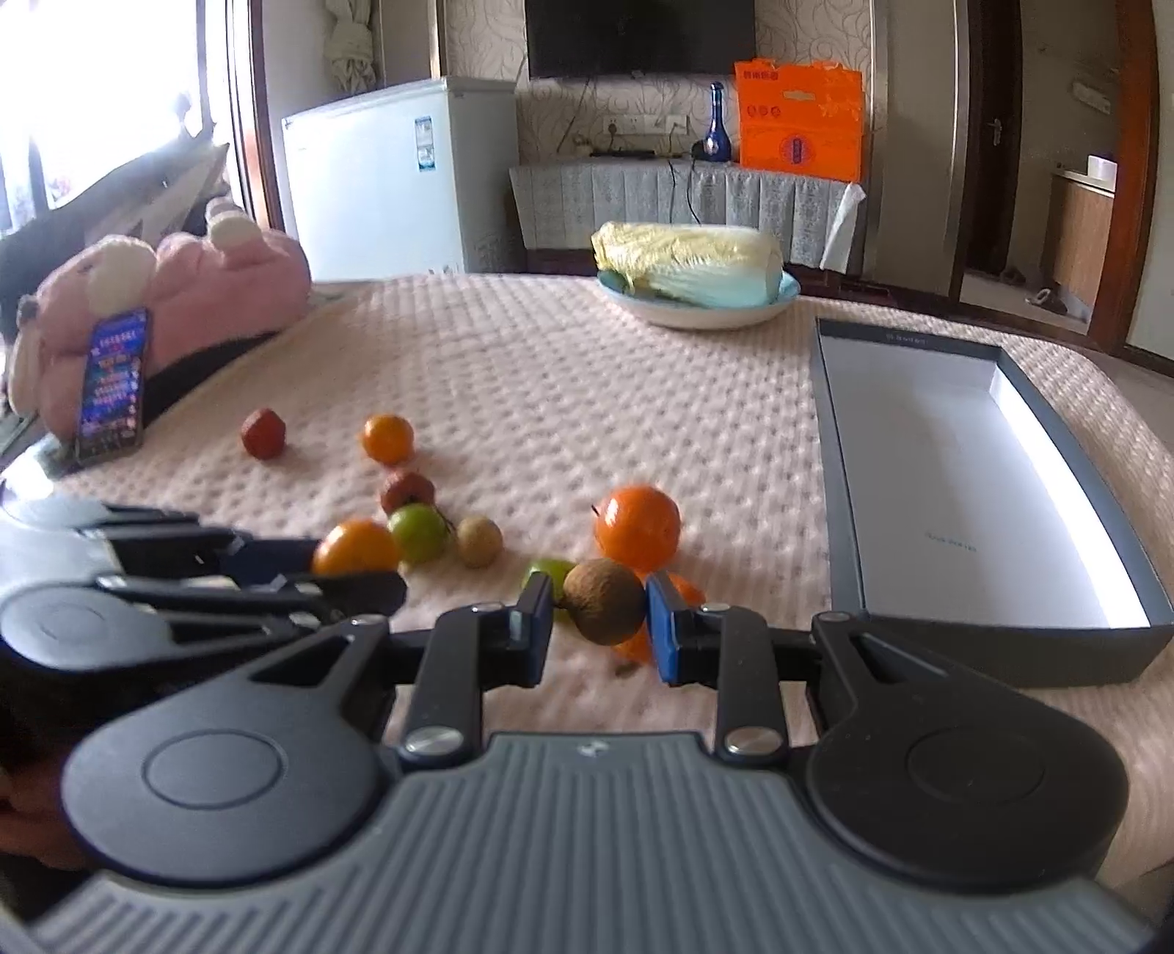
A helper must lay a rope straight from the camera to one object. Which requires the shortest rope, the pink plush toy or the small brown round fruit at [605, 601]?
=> the small brown round fruit
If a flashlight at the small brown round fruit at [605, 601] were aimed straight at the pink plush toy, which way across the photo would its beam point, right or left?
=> left
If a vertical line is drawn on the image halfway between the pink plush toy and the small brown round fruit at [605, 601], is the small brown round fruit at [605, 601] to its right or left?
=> right
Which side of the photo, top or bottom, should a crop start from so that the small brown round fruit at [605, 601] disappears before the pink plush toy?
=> bottom
